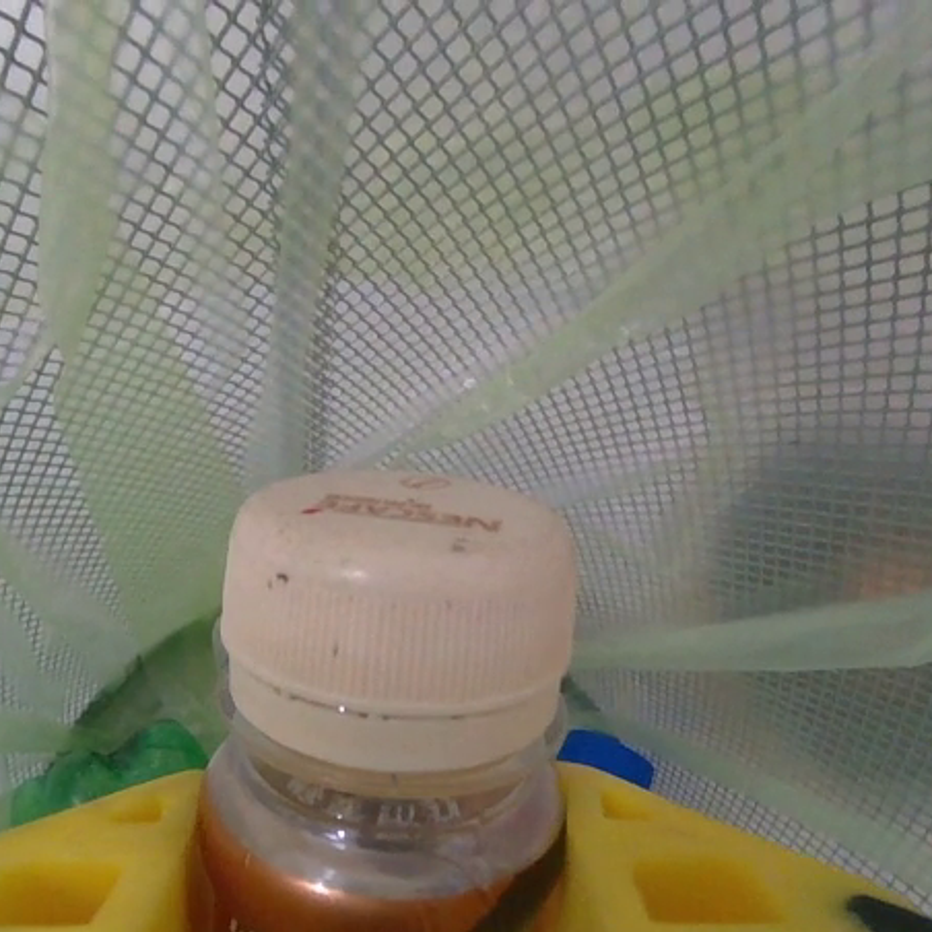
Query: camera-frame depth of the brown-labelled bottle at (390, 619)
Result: 62 millimeters
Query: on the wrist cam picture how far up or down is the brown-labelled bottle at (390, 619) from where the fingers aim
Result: 38 millimeters up
